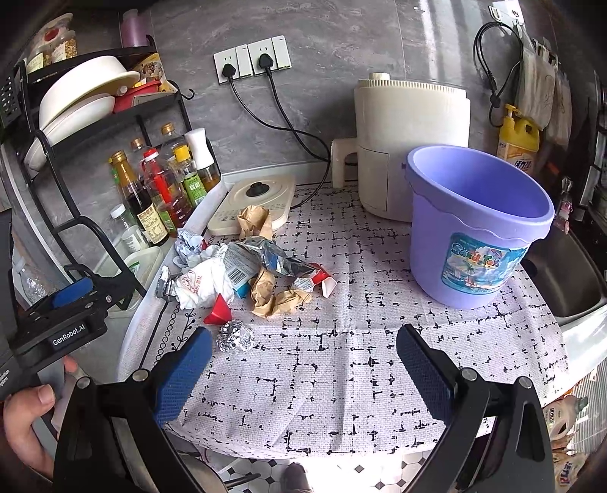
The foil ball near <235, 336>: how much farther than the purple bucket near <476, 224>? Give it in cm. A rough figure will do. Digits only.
9
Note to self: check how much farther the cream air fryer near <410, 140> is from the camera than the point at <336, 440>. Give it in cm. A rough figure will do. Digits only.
11
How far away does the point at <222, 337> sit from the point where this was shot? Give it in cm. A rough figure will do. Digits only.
26
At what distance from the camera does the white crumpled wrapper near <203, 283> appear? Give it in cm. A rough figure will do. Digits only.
31
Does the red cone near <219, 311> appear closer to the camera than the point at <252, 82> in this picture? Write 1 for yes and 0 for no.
1
